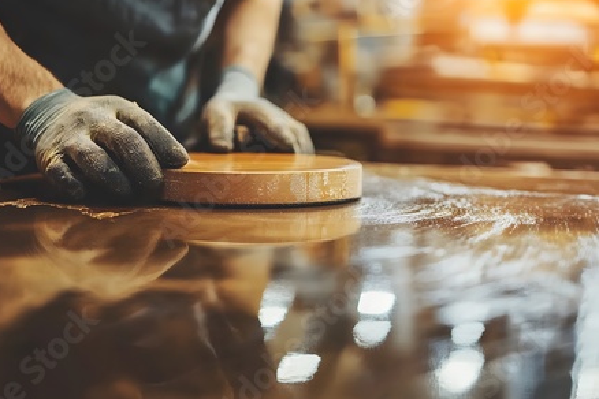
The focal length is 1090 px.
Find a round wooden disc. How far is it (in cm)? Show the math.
Location: (263, 179)
Edges: (164, 182), (361, 178)
Apparent size = sqrt((361 - 164)^2 + (182 - 178)^2) = 197 px
Real size ≈ 21.7 cm
Depth = focal length * real size / apparent size = 1090 * 21.7 / 197 = 120.1 cm
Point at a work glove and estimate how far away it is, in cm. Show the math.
Location: (99, 145)
Edges: (18, 125), (179, 167)
Apparent size = sqrt((179 - 18)^2 + (167 - 125)^2) = 166 px
Real size ≈ 18.1 cm
Depth = focal length * real size / apparent size = 1090 * 18.1 / 166 = 118.8 cm
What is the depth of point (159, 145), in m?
1.195
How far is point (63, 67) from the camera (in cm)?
161.7
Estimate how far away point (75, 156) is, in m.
1.170
